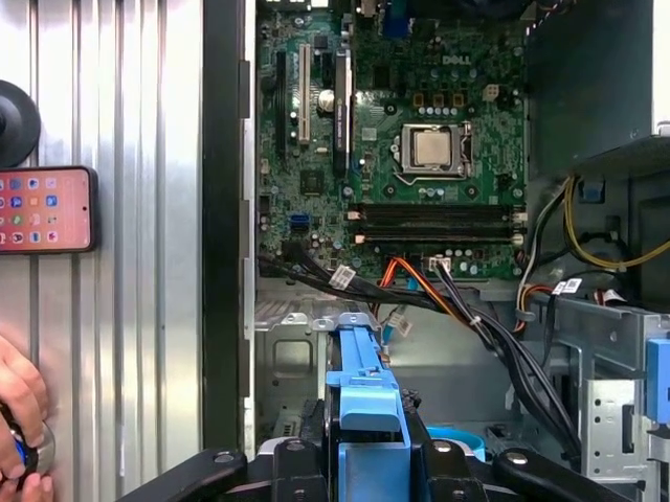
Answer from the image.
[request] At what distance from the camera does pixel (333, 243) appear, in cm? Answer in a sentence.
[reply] The camera is separated from pixel (333, 243) by 37.3 centimetres.
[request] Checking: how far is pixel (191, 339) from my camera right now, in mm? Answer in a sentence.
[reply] The distance between the lens and pixel (191, 339) is 389 millimetres.
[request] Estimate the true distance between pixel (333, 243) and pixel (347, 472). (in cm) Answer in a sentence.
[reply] The 3D distance between pixel (333, 243) and pixel (347, 472) comes to 26.7 centimetres.
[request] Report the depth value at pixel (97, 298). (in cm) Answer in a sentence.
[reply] In camera coordinates, pixel (97, 298) has a depth of 38.8 centimetres.
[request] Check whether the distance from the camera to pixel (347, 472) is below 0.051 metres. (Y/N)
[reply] N.
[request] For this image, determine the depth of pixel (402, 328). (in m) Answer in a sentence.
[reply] Pixel (402, 328) sits 0.338 metres from the camera.
